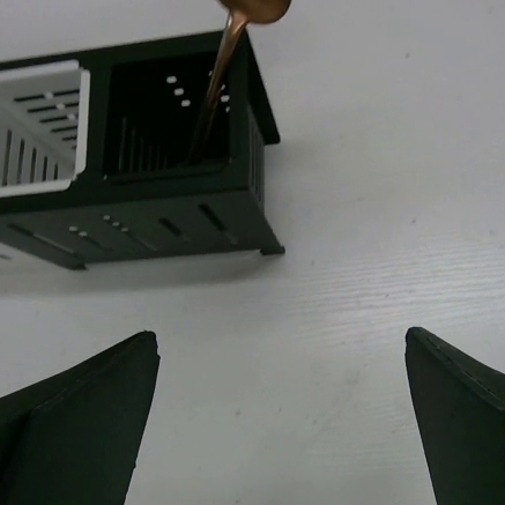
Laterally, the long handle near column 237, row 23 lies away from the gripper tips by 2.7 cm to the left.
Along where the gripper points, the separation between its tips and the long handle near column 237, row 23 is 18.8 cm.
